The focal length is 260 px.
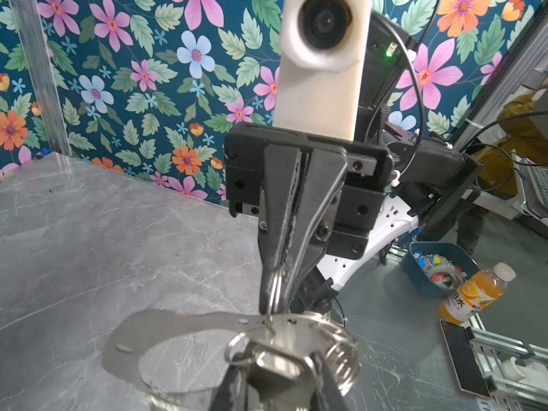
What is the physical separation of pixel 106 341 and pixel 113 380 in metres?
0.065

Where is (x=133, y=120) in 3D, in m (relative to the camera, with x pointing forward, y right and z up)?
(0.733, -0.382, 0.216)

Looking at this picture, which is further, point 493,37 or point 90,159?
point 90,159

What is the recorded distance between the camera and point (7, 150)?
0.660 m

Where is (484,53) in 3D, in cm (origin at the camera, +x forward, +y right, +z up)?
(52.8, 42.8, 28.8)

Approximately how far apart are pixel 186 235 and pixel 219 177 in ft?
0.682

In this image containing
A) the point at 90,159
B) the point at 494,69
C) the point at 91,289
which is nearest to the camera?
the point at 91,289

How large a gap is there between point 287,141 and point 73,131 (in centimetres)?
87.5

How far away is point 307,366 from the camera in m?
0.079

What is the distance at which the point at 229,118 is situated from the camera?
69.1 cm

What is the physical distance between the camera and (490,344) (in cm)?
64.9

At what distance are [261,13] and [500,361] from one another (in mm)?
966

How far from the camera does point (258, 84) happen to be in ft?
2.074

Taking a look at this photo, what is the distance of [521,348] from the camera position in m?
0.650

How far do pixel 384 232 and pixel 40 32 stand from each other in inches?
34.02

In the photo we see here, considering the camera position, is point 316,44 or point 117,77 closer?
point 316,44

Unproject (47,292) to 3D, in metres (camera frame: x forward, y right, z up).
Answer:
(0.480, -0.413, -0.150)

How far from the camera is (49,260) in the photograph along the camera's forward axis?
0.525 metres

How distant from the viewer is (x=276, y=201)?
0.420 ft

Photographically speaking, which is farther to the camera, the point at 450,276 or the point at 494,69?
the point at 450,276

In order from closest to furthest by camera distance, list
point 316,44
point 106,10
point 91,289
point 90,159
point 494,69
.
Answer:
point 316,44 < point 91,289 < point 494,69 < point 106,10 < point 90,159

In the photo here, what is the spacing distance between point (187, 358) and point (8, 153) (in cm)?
65.6

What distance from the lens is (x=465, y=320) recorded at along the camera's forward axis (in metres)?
0.662
